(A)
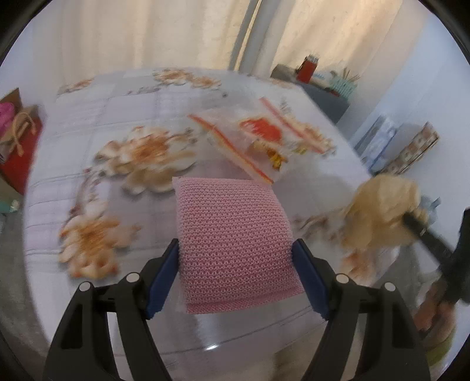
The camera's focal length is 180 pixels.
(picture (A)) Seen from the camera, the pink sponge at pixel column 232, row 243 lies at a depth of 11.0 cm.
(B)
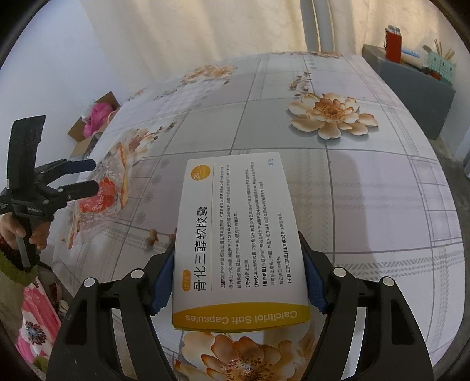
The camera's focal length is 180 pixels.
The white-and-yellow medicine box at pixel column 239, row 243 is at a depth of 9.4 cm.
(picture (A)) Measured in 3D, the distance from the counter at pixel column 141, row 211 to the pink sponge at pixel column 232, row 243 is 11.0 cm.
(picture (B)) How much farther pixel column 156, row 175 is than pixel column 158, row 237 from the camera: 4.7 cm.
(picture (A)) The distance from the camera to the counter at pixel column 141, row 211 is 16.6 cm.
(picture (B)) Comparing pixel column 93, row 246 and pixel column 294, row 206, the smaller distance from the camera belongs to pixel column 294, row 206.
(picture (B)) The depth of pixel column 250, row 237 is 9.5 cm.
